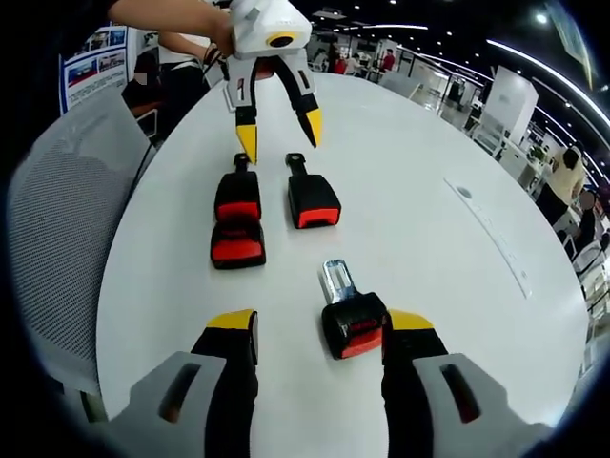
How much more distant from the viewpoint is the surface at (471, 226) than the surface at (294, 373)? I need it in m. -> 0.143 m more distance.
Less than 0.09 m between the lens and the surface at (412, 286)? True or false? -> False.
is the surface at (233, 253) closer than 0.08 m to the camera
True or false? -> False.
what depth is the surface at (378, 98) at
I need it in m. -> Around 0.754 m.
